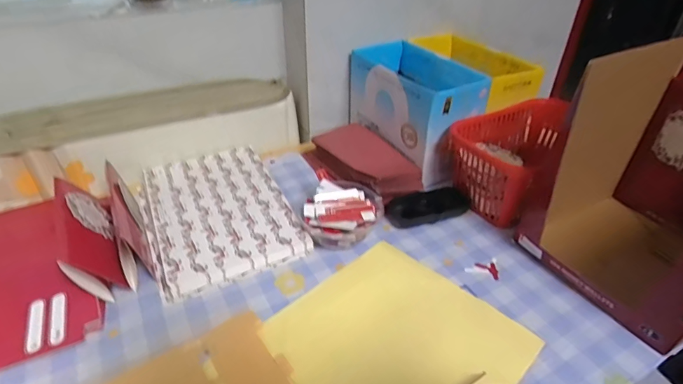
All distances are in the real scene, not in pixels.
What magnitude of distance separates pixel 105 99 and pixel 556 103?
2.307 feet

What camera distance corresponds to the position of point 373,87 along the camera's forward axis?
674mm

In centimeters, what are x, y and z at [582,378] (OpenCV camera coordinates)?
(23.1, 17.8, 39.3)

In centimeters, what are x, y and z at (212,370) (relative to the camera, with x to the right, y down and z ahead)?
(-12.4, 17.2, 39.6)

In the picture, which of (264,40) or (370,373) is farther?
(264,40)

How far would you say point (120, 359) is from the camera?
0.408 m

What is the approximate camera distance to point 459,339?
0.417 metres

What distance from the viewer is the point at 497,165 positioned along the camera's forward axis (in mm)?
518

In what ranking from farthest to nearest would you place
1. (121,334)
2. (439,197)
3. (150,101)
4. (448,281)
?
1. (150,101)
2. (439,197)
3. (448,281)
4. (121,334)

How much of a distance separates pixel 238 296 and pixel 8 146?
39.1 centimetres

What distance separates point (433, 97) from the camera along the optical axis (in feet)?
1.825

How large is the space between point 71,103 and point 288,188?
35.5 centimetres

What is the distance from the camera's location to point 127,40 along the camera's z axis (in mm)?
651

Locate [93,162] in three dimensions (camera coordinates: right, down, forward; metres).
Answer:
(-0.362, -0.042, 0.602)

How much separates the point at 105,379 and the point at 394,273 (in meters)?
0.315

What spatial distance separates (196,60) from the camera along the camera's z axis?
2.340 feet

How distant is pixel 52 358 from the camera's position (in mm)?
403

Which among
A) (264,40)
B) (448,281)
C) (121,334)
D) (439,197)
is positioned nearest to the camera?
(121,334)

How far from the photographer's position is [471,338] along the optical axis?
1.369 feet

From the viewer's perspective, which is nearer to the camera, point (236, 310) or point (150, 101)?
point (236, 310)

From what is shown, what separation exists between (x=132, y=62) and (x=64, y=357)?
0.459 meters

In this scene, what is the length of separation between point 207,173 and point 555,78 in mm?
974

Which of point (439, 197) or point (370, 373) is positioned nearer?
point (370, 373)
